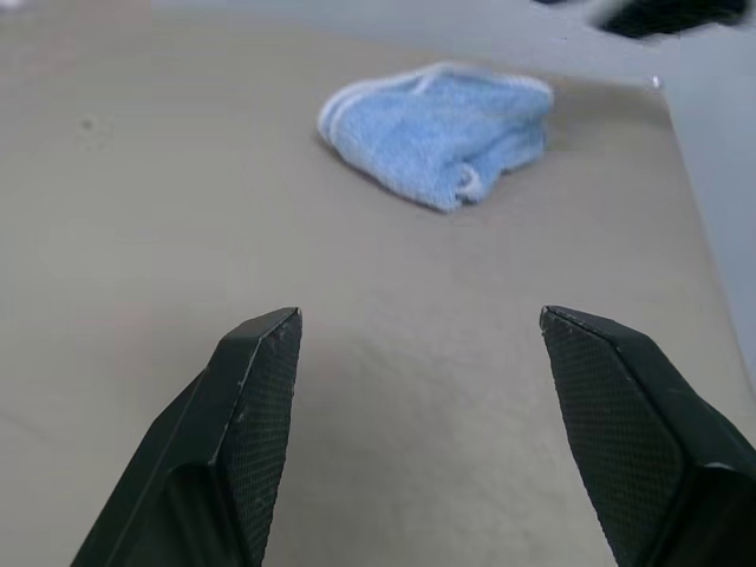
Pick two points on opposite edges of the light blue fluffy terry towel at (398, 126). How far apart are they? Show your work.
True size: about 15.7 cm
Endpoints: (320, 112), (540, 154)
Apparent size = sqrt((540 - 320)^2 + (154 - 112)^2) = 224 px
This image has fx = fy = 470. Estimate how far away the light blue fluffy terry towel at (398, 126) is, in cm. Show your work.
Depth = focal length * true size / apparent size = 470 * 15.7 / 224 = 32.9 cm
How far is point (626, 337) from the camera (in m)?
0.077
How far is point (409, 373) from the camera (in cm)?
19.7
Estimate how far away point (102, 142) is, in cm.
33.7
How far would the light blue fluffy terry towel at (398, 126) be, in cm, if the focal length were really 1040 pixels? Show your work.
Depth = focal length * true size / apparent size = 1040 * 15.7 / 224 = 72.9 cm
